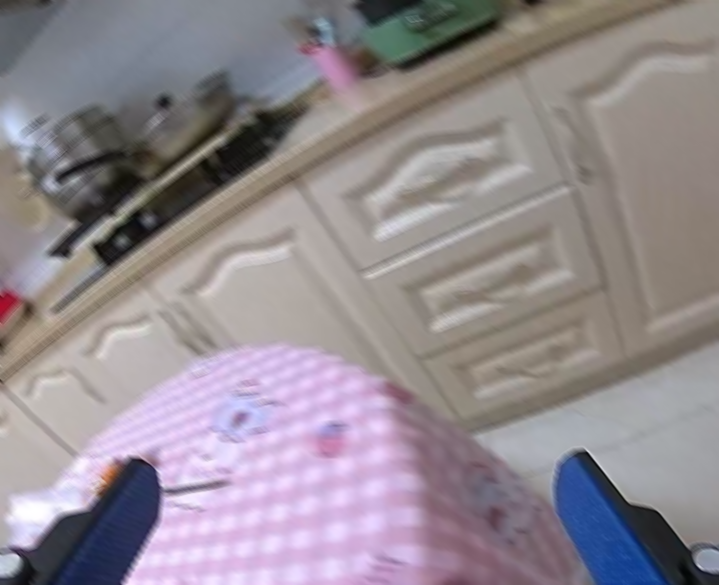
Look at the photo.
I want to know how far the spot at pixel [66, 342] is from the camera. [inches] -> 43.0 in
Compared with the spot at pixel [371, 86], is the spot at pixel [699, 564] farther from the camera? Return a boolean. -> false
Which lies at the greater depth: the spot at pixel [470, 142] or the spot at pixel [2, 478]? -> the spot at pixel [2, 478]
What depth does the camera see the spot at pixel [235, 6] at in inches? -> 44.2 in
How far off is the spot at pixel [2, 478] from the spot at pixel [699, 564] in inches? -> 63.9 in
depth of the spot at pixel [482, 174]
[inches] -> 30.3 in
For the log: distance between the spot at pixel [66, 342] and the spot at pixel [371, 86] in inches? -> 37.0 in
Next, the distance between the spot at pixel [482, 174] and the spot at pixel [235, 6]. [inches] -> 33.4 in
